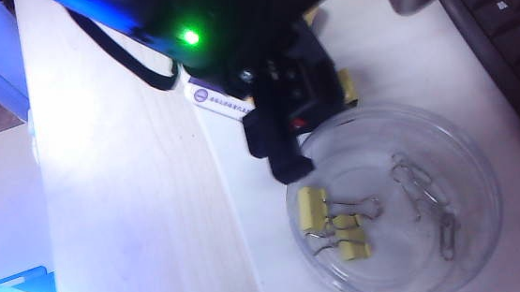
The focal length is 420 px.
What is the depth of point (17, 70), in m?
0.925
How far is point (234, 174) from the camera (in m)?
0.291
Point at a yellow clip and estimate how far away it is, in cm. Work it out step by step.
Position in the image: (310, 197)
Endpoints: (313, 188), (313, 231)
Span in pixels = 231 − 188 = 43 px
Real span ≈ 2.6 cm
Depth = focal length × real span ÷ span in pixels = 420 × 2.6 ÷ 43 = 25.4 cm
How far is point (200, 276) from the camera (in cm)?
32.3
